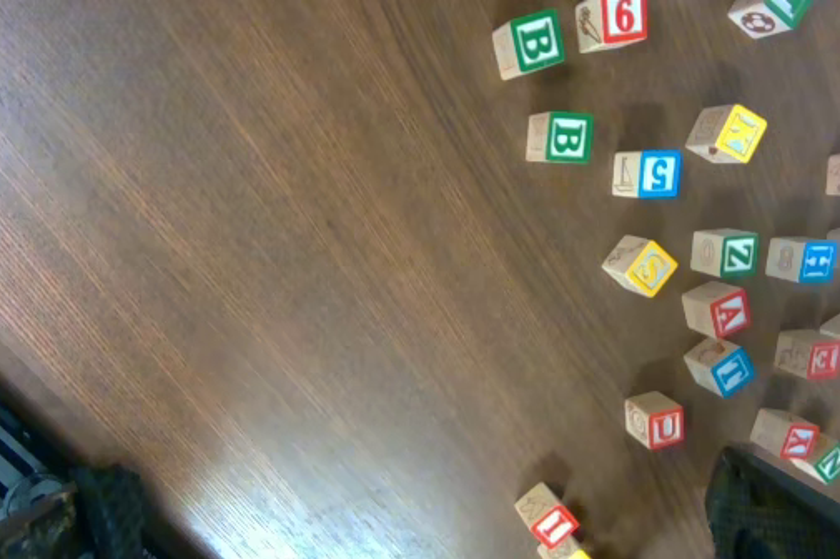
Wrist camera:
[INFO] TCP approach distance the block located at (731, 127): 30.5 cm
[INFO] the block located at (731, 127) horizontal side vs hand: right
